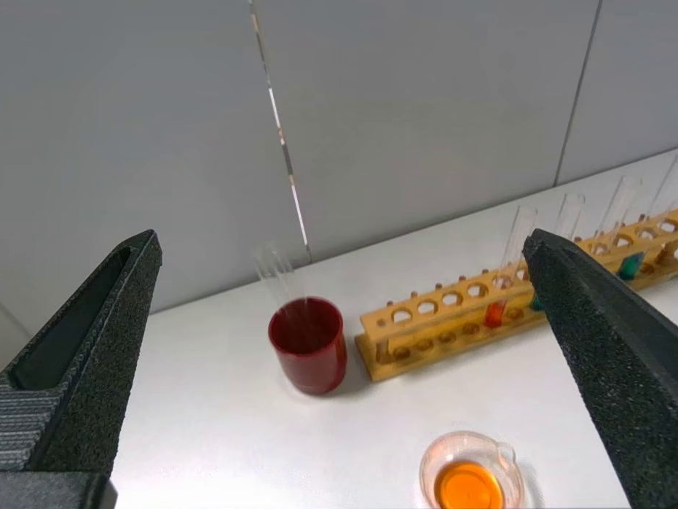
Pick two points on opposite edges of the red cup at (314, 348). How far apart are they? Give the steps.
Actual size ~ 11.2 cm
Edge pixels: (293, 300), (332, 389)
Apparent size = sqrt((332 - 293)**2 + (389 - 300)**2) = 97 px
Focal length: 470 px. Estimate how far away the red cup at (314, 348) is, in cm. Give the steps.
Distance = focal length * actual size / apparent size = 470 * 11.2 / 97 = 54.3 cm
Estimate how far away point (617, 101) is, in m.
0.643
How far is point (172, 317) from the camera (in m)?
0.677
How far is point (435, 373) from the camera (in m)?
0.541
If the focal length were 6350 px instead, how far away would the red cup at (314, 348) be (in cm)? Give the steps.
Distance = focal length * actual size / apparent size = 6350 * 11.2 / 97 = 733.2 cm
